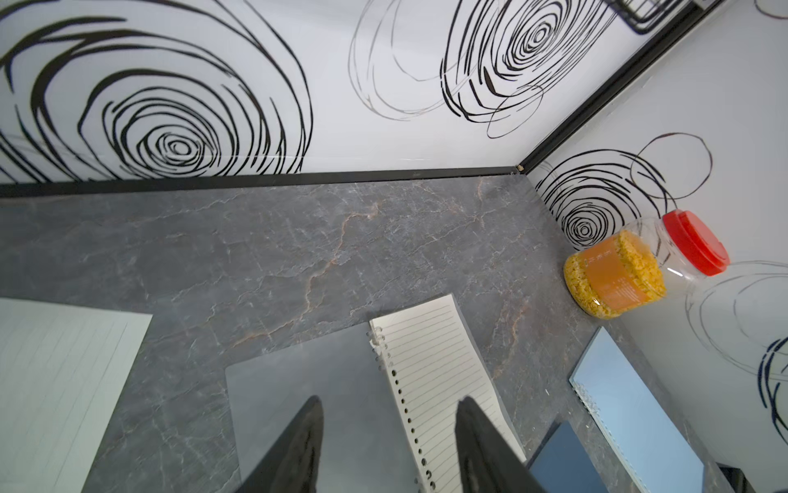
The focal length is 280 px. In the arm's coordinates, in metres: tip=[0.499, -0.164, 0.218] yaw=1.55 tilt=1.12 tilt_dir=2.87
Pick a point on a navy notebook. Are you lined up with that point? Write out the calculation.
Navy notebook: pixel (562, 468)
Going straight down, the gripper lands at: (287, 430)
Offset right in the picture ≈ 0.353 m
Offset up in the picture ≈ -0.037 m
Picture right, in the arm's axes = (cos(yaw), sin(yaw)) = (cos(1.55), sin(1.55)) = (0.021, 1.000)
Picture up, in the arm's axes = (-sin(yaw), cos(yaw)) = (-1.000, 0.021)
Move = offset right × picture right + offset up × picture up = 0.353 × (0.021, 1.000) + (-0.037) × (-1.000, 0.021) = (0.044, 0.352) m
Target = tip + move = (0.499, -0.164) + (0.044, 0.352) = (0.543, 0.188) m
Length of the move = √(0.044² + 0.352²) = 0.355 m
Lined up (within 0.02 m)? 0.355 ≥ 0.02, so no
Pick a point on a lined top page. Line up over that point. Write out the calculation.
Lined top page: pixel (436, 372)
Going straight down, the gripper lands at: (287, 430)
Offset right in the picture ≈ 0.168 m
Offset up in the picture ≈ 0.060 m
Picture right, in the arm's axes = (cos(yaw), sin(yaw)) = (cos(1.55), sin(1.55)) = (0.021, 1.000)
Picture up, in the arm's axes = (-sin(yaw), cos(yaw)) = (-1.000, 0.021)
Move = offset right × picture right + offset up × picture up = 0.168 × (0.021, 1.000) + 0.060 × (-1.000, 0.021) = (-0.056, 0.169) m
Target = tip + move = (0.499, -0.164) + (-0.056, 0.169) = (0.443, 0.005) m
Length of the move = √((-0.056)² + 0.169²) = 0.178 m
Already lined up (within 0.02 m)? 0.178 ≥ 0.02, so no
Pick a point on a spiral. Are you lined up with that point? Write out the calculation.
Spiral: pixel (143, 88)
Going straight down, the gripper lands at: (287, 430)
Offset right in the picture ≈ -0.191 m
Offset up in the picture ≈ 0.249 m
Picture right, in the arm's axes = (cos(yaw), sin(yaw)) = (cos(1.55), sin(1.55)) = (0.021, 1.000)
Picture up, in the arm's axes = (-sin(yaw), cos(yaw)) = (-1.000, 0.021)
Move = offset right × picture right + offset up × picture up = -0.191 × (0.021, 1.000) + 0.249 × (-1.000, 0.021) = (-0.253, -0.186) m
Target = tip + move = (0.499, -0.164) + (-0.253, -0.186) = (0.246, -0.350) m
Length of the move = √((-0.253)² + (-0.186)²) = 0.314 m
Lined up (within 0.02 m)? 0.314 ≥ 0.02, so no
